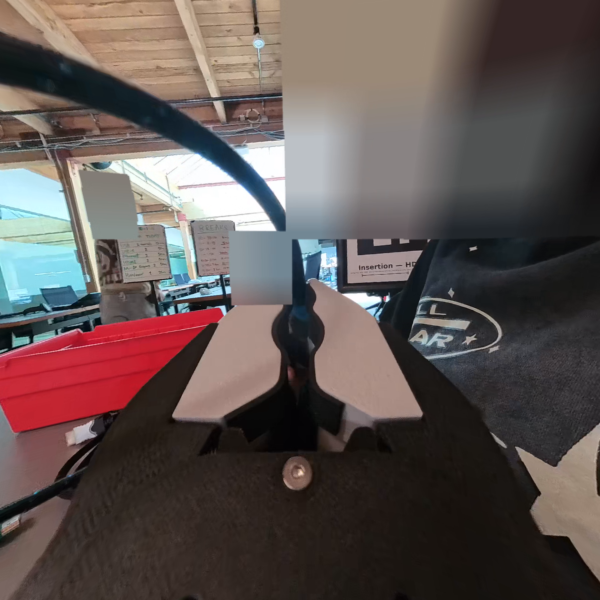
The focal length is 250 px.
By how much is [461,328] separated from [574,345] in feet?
0.236

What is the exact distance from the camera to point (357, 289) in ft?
1.926

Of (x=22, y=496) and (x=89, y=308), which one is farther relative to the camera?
(x=89, y=308)

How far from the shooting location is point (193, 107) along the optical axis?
12.426ft

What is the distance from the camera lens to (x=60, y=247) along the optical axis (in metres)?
4.851

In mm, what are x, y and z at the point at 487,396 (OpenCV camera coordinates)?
(104, 54, 140)

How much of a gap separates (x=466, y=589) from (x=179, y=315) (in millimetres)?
584

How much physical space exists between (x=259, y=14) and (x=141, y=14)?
113.1cm

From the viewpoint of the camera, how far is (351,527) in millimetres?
43

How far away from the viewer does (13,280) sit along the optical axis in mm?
4128

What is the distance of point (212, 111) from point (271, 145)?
3.164 ft

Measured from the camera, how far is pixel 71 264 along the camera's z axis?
4.895 m

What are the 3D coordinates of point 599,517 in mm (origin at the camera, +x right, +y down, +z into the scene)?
(104, 75, 87)

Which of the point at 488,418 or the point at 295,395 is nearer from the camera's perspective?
the point at 295,395

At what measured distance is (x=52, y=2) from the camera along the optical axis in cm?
223.1

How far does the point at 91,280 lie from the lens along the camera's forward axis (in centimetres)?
400.7

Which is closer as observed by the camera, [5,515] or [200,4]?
[5,515]
